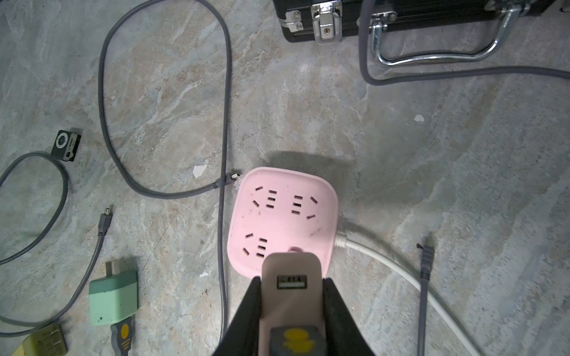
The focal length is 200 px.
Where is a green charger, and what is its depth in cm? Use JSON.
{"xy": [113, 294], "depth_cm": 21.9}
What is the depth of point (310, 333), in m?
0.073
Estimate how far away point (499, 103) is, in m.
0.186
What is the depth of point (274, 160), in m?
0.227
